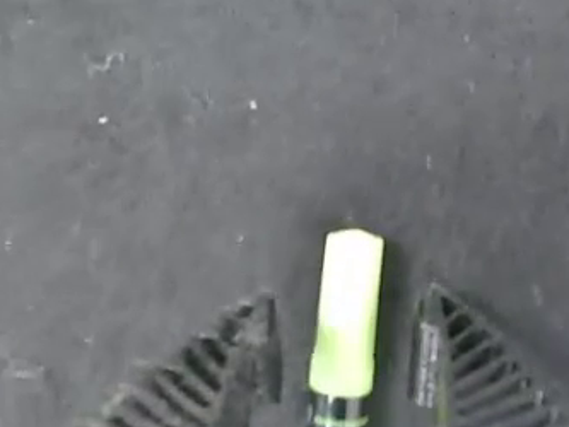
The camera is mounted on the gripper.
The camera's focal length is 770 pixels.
camera range to the surface at column 161, row 52	12.4 cm
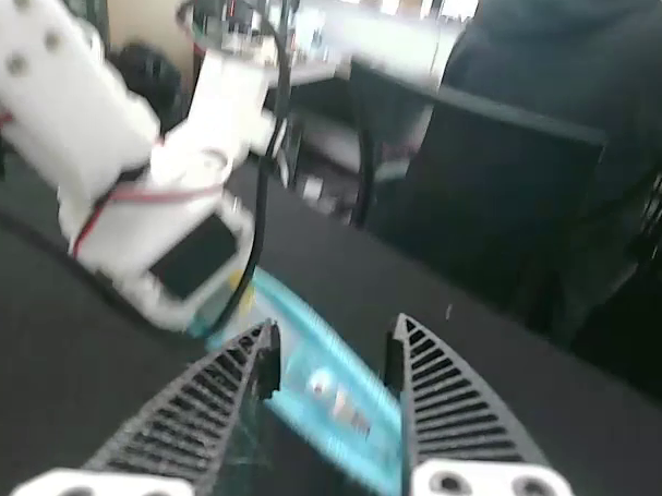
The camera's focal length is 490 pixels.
camera range to the surface at column 537, row 45	72.7 cm
